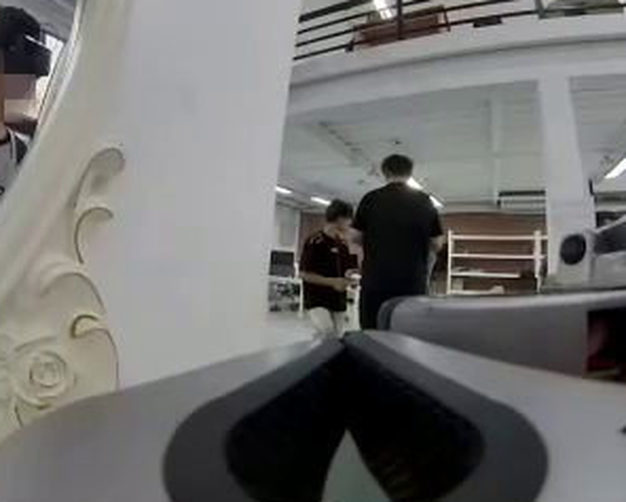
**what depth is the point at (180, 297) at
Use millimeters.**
431 mm

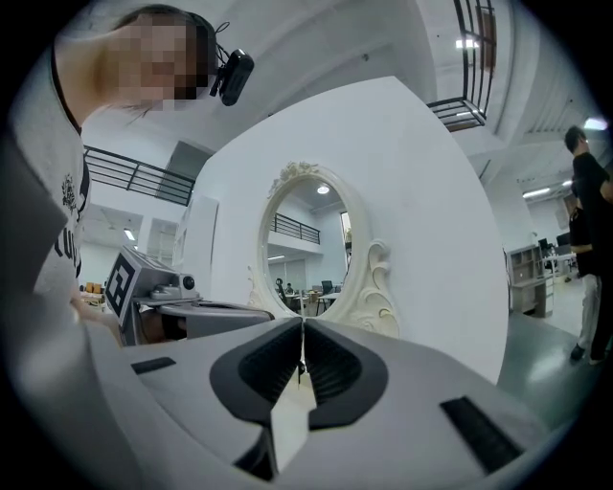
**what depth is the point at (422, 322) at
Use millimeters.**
278 mm

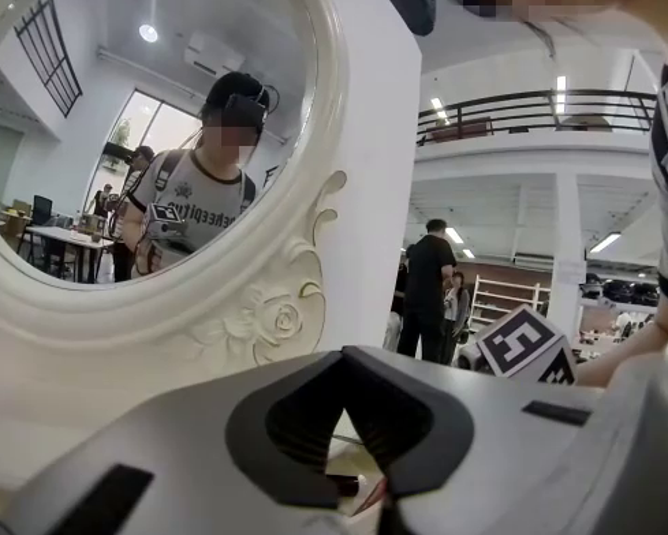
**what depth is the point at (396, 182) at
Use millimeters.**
498 mm

